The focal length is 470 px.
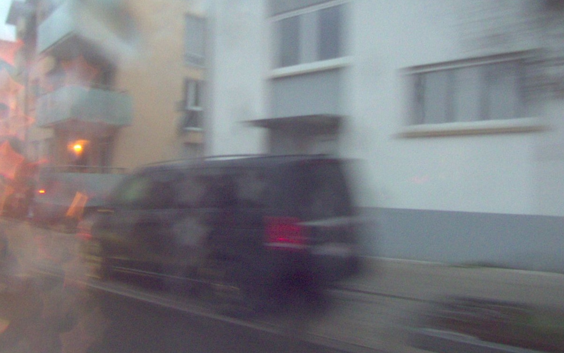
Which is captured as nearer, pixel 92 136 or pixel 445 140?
pixel 445 140

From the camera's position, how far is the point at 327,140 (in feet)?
34.7

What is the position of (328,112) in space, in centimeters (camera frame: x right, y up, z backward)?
(99, 134, -1042)

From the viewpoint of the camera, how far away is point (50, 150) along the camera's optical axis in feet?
62.5

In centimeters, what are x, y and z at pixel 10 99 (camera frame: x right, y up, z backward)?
(-1417, 392, -2290)

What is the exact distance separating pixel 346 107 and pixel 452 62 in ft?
7.15

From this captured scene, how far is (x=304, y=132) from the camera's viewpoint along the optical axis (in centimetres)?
1074

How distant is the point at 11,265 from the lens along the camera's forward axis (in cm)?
2040

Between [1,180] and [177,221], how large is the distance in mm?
18773

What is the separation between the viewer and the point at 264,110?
36.9ft

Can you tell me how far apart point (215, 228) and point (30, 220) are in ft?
60.0

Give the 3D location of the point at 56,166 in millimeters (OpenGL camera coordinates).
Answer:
(-8886, 386, -17525)

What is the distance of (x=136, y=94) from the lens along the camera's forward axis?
17741mm

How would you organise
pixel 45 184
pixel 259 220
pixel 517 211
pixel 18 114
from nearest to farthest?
pixel 259 220 → pixel 517 211 → pixel 45 184 → pixel 18 114

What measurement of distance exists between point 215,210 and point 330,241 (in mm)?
1387

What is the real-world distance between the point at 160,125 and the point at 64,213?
16.6ft

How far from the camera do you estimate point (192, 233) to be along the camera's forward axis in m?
6.02

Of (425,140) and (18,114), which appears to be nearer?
(425,140)

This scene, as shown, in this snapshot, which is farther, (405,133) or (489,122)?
(405,133)

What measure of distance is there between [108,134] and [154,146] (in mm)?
1915

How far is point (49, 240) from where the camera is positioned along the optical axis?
1352cm

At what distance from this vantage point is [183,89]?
19878mm

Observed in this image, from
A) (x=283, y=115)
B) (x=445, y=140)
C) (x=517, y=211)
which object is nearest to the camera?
(x=517, y=211)
